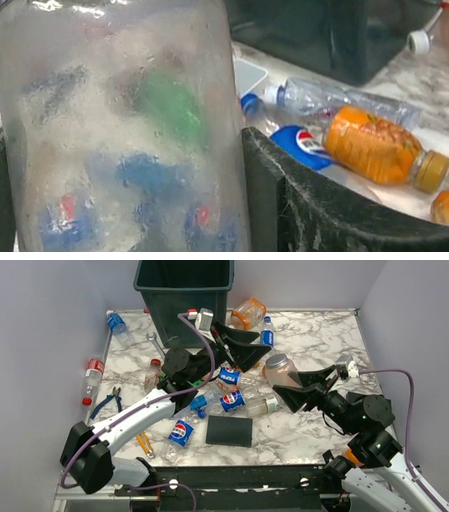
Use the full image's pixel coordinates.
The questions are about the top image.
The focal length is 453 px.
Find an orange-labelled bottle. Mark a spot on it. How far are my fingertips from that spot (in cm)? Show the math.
Where the fingertips would meet: pixel (140, 138), depth ≈ 14.9 cm
Orange-labelled bottle: pixel (379, 145), depth ≈ 45.8 cm
Forward = object depth - fingertip depth = 45.8 - 14.9 = 30.9 cm
Right of the fingertips ≈ 23.2 cm
Down from the fingertips ≈ 4.8 cm
Straight-line distance = sqrt(forward^2 + right^2 + down^2) = sqrt(30.9^2 + 23.2^2 + 4.8^2) = 38.9 cm
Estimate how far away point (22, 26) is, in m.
0.11
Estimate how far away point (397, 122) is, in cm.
47.5
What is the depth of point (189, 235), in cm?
10.4
